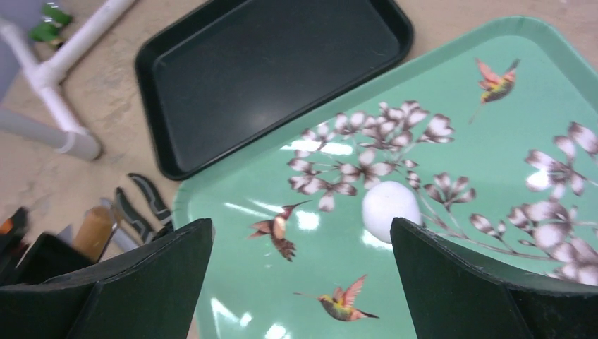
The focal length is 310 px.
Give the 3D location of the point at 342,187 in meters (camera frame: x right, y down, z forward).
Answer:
(0.040, 0.015, 0.324)

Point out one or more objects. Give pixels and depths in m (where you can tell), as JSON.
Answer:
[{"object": "black tray", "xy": [275, 71], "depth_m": 0.393}, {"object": "white dough round", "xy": [390, 210]}]

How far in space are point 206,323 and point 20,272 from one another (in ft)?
0.566

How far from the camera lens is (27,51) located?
53.6 centimetres

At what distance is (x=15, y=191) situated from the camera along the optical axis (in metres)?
0.481

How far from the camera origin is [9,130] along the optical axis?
1.134 feet

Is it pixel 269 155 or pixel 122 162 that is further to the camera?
pixel 122 162

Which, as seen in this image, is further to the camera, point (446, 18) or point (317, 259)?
point (446, 18)

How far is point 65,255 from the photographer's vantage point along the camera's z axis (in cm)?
26.0

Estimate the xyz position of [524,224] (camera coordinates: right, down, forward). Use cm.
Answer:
(19.4, 4.5, 26.7)

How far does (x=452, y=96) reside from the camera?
1.038 feet

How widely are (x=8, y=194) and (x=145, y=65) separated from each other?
30.7 cm

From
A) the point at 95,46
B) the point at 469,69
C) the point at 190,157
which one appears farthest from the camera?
the point at 95,46

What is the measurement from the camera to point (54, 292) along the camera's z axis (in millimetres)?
54

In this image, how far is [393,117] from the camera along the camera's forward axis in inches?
12.94

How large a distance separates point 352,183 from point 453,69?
16.2 centimetres

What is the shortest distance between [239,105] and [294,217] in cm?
16.7

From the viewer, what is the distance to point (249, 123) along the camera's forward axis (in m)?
0.383
